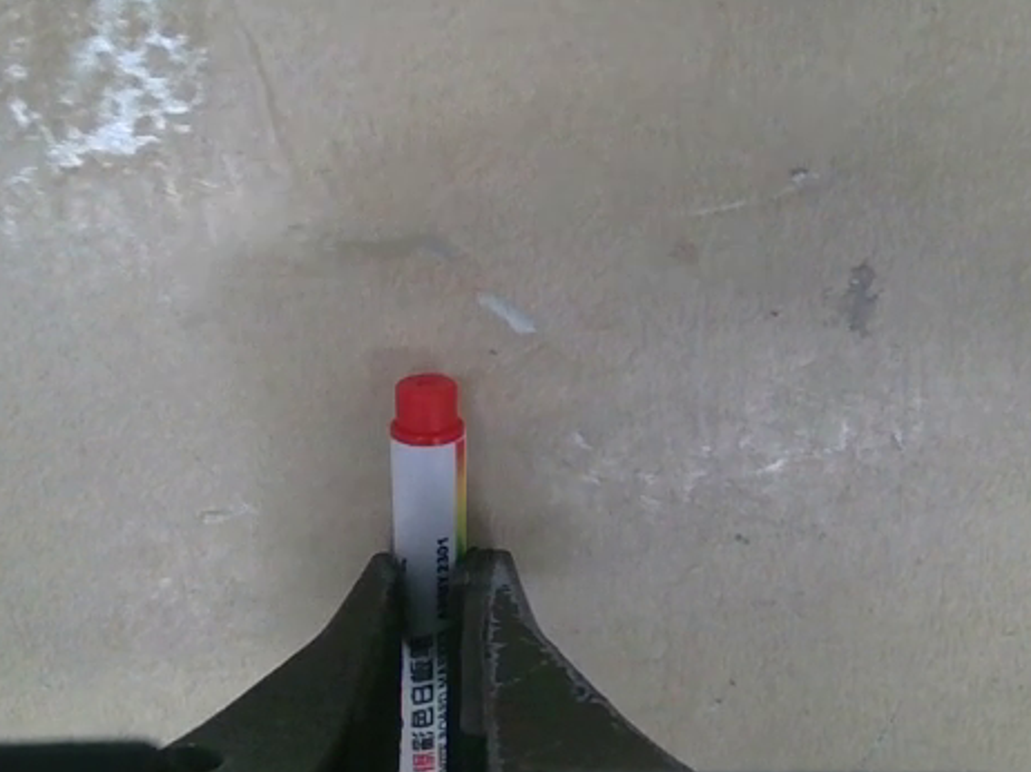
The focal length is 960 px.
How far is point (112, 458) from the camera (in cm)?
14.0
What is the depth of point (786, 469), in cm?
15.2
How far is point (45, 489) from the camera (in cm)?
14.1
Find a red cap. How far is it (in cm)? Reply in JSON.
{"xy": [427, 422], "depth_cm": 13.6}
